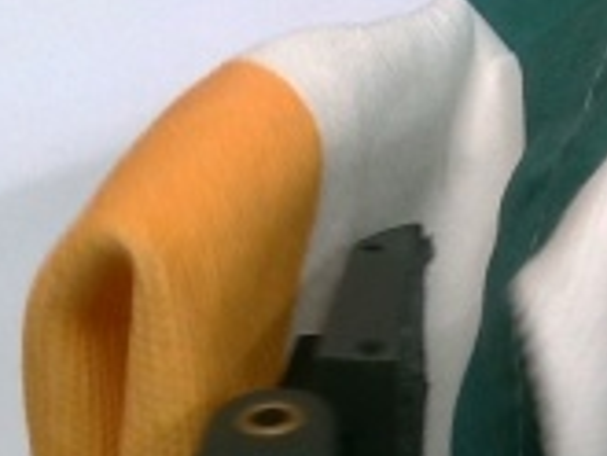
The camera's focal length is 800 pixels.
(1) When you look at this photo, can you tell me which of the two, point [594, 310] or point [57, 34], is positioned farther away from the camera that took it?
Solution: point [57, 34]
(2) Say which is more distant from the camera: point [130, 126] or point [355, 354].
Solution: point [130, 126]
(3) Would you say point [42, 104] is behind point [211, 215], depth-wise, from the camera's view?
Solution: yes
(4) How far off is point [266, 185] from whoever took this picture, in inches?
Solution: 3.7 in
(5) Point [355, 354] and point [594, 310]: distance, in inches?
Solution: 1.0 in
